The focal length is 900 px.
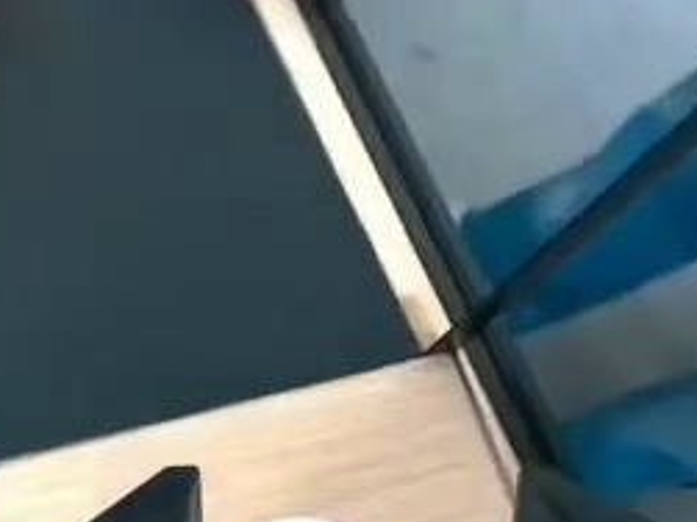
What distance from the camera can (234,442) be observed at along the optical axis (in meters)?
0.22

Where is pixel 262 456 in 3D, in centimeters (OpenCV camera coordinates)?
(-2.2, 4.9, 22.1)

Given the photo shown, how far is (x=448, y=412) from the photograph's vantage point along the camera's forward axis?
24.3cm

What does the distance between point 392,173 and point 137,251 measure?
9.9 cm

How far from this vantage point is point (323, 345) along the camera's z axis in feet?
0.97

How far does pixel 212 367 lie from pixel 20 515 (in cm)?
9.3

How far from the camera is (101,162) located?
302 millimetres

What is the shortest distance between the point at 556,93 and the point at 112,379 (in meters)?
1.56

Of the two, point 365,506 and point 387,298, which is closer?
point 365,506

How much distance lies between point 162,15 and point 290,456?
0.621 feet

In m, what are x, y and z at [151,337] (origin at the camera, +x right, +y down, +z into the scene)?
(-0.062, 0.024, 0.278)

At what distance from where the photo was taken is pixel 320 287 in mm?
306

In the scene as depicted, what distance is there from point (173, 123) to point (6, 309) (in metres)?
0.09

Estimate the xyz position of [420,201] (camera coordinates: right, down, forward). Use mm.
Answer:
(25, -21, 331)

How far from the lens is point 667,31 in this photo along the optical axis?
6.237ft

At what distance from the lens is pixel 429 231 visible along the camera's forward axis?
327mm

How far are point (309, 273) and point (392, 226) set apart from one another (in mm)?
37

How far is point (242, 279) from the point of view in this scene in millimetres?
298

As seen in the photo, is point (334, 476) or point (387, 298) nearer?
point (334, 476)

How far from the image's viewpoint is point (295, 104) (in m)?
0.34
